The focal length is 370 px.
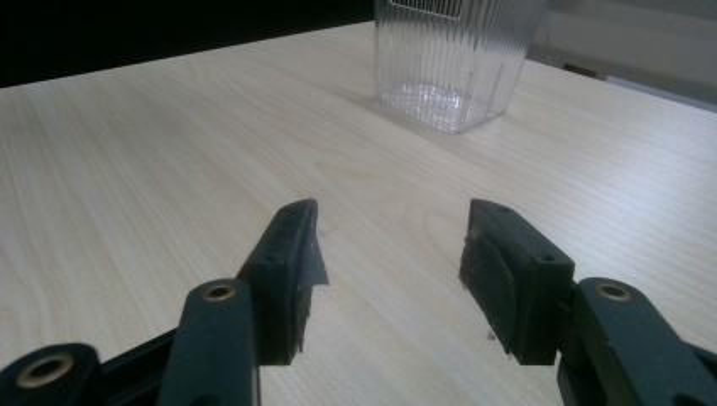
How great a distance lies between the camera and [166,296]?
0.551 ft

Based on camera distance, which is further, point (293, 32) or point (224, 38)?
point (293, 32)

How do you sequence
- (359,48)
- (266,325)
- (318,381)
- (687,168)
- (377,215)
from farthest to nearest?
(359,48)
(687,168)
(377,215)
(318,381)
(266,325)

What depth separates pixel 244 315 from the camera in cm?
6.0

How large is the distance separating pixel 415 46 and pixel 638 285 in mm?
215

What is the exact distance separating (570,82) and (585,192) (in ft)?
0.73

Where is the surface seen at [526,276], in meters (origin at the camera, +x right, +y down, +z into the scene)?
(0.033, 0.014, 0.071)

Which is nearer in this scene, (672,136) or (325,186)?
(325,186)

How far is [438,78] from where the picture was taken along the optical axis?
28.3 cm

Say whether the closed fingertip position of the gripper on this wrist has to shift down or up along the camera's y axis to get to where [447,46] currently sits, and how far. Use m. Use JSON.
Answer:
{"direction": "up", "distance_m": 0.119}

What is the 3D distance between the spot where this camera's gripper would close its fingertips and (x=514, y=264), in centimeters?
4.4

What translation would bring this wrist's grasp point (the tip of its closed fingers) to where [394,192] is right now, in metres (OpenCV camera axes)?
(0.015, -0.013, 0.125)

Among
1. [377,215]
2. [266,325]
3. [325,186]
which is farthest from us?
[325,186]

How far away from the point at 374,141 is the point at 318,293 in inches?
5.81

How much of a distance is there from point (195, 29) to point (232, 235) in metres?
0.41

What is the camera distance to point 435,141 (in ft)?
0.95

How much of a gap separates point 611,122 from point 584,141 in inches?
2.27

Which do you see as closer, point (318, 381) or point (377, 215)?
point (318, 381)

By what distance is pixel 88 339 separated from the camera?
0.15 m

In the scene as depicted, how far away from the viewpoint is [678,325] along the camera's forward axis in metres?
0.17

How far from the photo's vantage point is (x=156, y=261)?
184 mm

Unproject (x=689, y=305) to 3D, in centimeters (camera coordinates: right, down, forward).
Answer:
(16.0, 5.0, 17.6)

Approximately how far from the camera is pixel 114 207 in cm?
21.4

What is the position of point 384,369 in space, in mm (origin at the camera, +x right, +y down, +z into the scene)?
(11, 66, 146)

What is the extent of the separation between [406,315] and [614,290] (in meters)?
0.11

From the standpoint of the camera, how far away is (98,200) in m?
0.22

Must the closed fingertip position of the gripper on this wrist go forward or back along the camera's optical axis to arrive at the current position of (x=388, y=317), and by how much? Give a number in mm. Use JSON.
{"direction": "forward", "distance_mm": 52}
